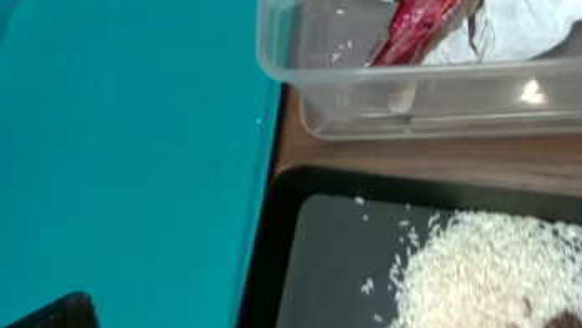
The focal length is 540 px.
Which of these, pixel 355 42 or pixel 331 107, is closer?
pixel 331 107

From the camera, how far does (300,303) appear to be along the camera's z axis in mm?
363

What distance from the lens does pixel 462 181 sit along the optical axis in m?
0.349

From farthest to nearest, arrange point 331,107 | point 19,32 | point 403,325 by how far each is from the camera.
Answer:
1. point 19,32
2. point 331,107
3. point 403,325

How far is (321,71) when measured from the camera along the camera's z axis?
0.957 feet

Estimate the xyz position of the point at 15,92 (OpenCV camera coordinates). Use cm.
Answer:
(-23.9, -6.3, 50.2)

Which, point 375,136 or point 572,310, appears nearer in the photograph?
point 572,310

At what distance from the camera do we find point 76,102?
1.564 ft

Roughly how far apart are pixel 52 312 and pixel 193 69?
373mm

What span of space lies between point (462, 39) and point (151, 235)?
0.863ft

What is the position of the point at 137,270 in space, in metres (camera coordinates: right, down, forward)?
(-0.108, 0.075, 0.411)

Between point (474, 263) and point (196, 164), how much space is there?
21.3 cm

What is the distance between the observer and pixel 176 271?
0.401 meters

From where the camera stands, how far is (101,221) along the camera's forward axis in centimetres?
43.4

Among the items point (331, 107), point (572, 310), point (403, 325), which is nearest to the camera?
point (572, 310)

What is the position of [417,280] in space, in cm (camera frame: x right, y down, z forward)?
(8.0, 7.3, 33.9)

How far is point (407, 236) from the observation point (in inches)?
13.78

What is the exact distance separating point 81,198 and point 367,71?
0.270 meters

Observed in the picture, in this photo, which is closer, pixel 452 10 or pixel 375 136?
pixel 452 10

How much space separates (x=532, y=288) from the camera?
31.4 cm

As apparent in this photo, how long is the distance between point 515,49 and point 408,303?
0.590 feet

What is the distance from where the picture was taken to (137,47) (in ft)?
1.546

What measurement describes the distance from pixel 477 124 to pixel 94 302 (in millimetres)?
299
